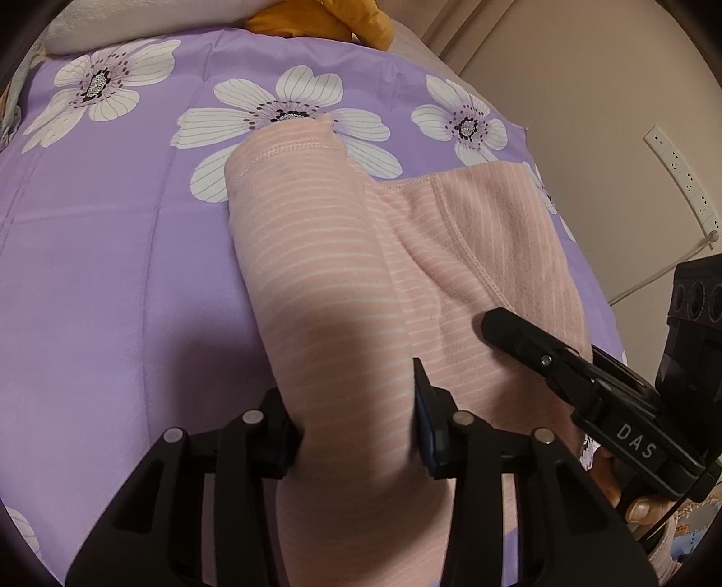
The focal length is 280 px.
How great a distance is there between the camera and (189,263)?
0.137 m

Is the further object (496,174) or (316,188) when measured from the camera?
(496,174)

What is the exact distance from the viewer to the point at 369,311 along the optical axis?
0.099 m

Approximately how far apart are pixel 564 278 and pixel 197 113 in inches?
12.99

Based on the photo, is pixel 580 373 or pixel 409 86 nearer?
pixel 580 373

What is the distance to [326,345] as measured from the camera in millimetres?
89

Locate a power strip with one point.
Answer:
(682,176)

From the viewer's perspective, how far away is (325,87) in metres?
0.293

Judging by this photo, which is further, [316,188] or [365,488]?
[316,188]

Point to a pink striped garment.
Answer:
(325, 280)

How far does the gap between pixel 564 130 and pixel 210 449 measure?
1212 millimetres

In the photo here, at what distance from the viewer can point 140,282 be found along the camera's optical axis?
118mm

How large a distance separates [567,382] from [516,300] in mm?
54

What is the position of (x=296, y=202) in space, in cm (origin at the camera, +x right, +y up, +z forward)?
(-2.7, 3.7, 10.5)

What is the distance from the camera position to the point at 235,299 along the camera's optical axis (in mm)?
141

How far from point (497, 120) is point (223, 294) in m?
0.587

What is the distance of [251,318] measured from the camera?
14.0 cm

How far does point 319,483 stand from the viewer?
76 millimetres

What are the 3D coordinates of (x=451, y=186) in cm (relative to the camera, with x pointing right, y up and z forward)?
(5.6, 7.0, 16.2)
